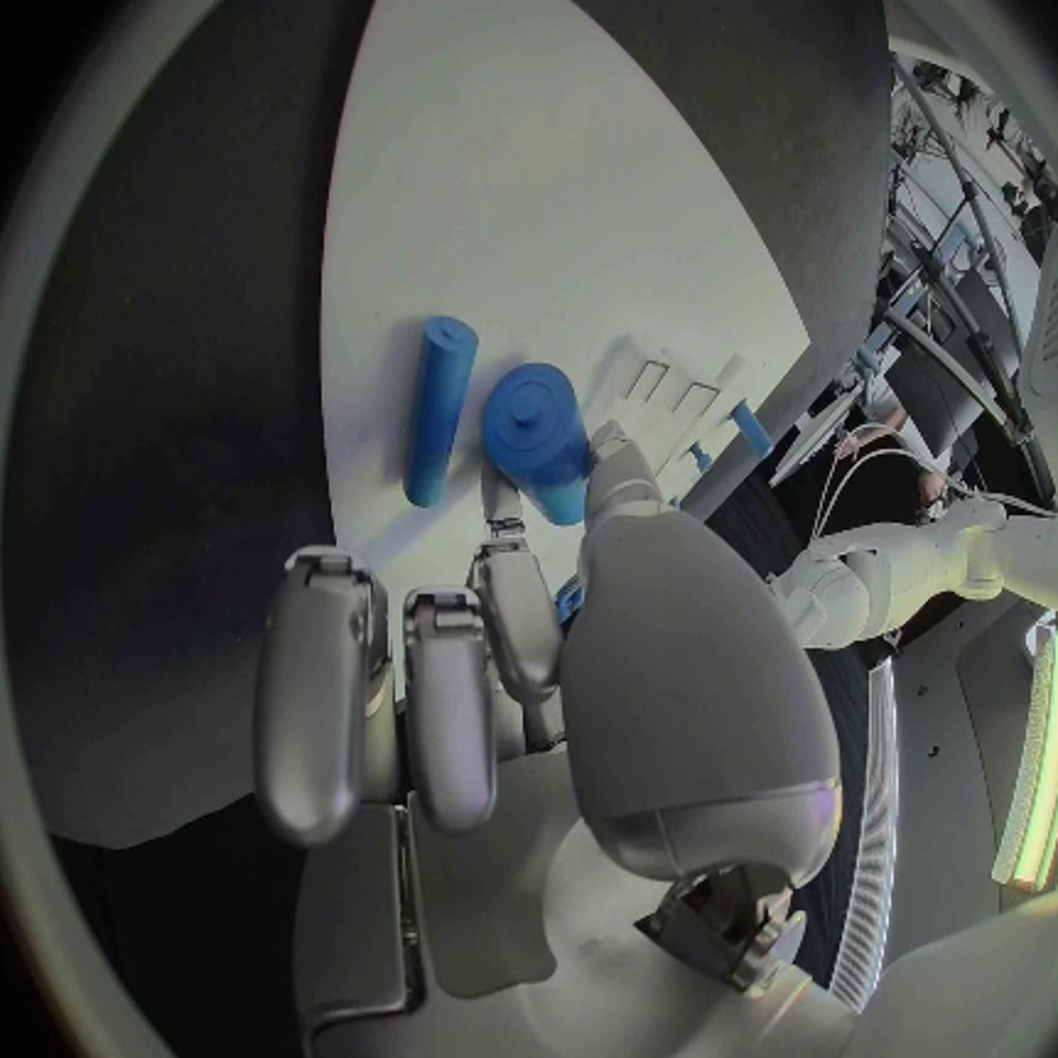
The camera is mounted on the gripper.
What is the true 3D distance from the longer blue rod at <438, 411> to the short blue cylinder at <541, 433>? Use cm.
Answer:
3.3 cm
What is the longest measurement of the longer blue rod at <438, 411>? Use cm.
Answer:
5.0 cm
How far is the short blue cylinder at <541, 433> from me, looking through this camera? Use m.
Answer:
0.102 m
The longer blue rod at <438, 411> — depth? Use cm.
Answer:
8.1 cm
